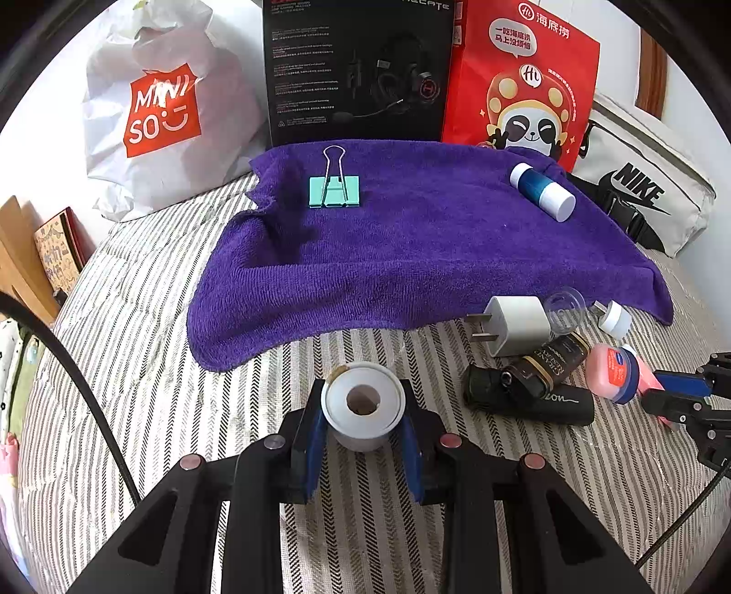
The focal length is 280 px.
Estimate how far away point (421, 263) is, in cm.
12.9
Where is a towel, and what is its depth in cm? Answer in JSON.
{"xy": [440, 236], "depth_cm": 19.7}
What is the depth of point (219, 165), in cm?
24.5
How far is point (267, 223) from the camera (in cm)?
15.7
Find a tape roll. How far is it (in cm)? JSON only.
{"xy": [364, 399], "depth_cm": 10.2}
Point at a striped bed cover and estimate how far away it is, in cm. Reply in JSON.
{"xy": [361, 537], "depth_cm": 8.7}
